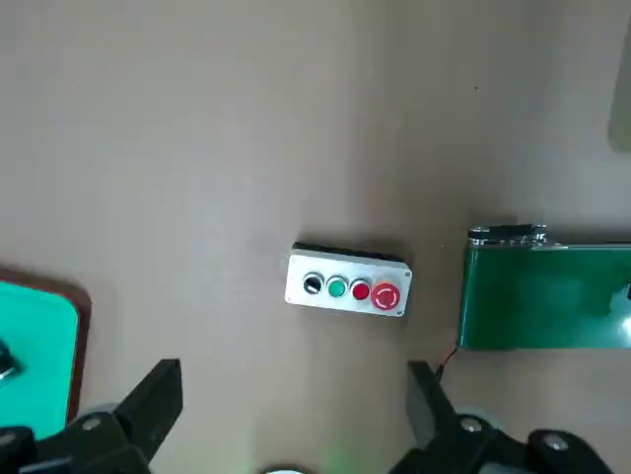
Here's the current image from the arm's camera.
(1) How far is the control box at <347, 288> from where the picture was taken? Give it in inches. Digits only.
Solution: 20.5
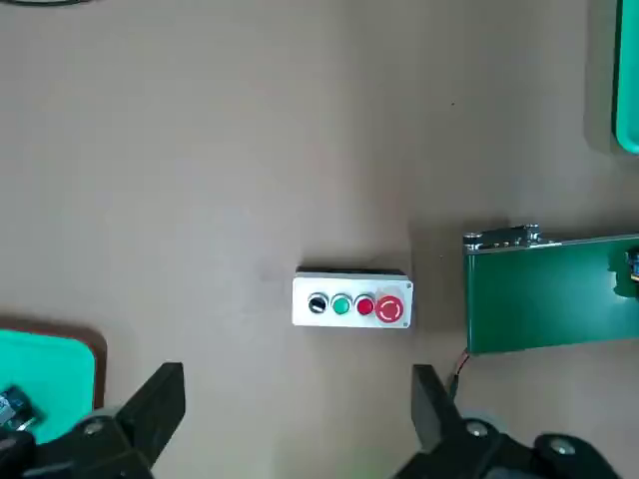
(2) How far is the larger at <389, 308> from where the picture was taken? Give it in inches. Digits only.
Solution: 21.0
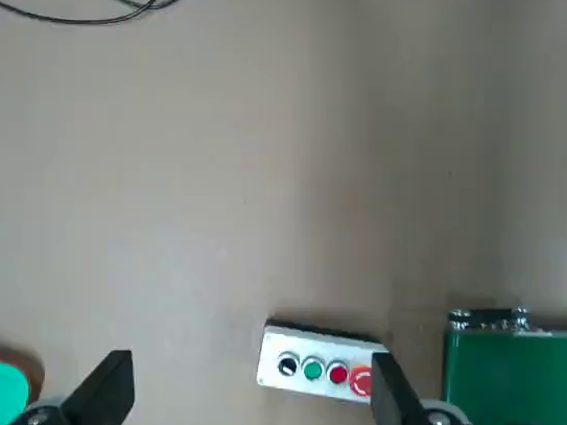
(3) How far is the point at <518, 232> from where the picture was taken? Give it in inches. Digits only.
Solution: 23.6
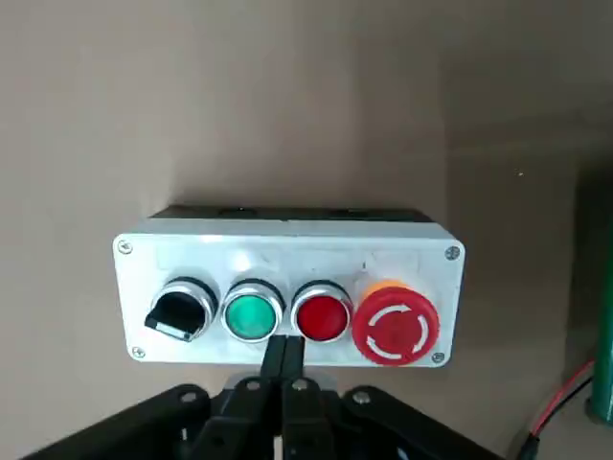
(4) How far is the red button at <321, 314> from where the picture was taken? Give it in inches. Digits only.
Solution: 6.8
